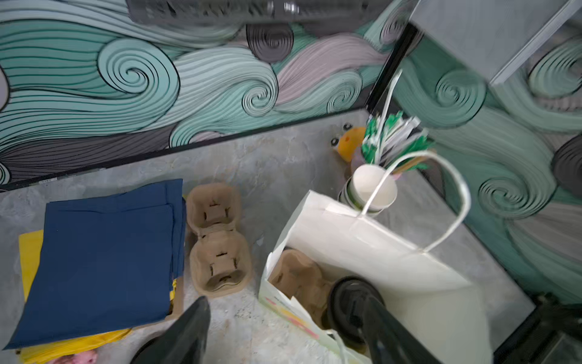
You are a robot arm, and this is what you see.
Q1. Relative distance to fingertips: is the blue napkins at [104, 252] or the double tray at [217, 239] closer?
A1. The double tray

